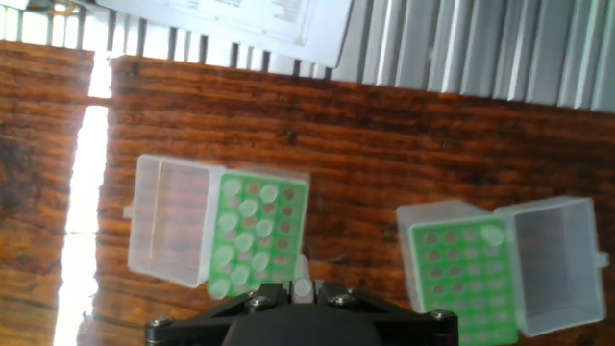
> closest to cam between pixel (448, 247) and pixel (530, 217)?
pixel (448, 247)
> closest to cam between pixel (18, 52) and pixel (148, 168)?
pixel (148, 168)
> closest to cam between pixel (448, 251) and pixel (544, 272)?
pixel (448, 251)
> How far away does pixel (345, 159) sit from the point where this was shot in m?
~0.549 meters
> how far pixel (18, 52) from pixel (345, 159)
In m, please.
~0.443 meters
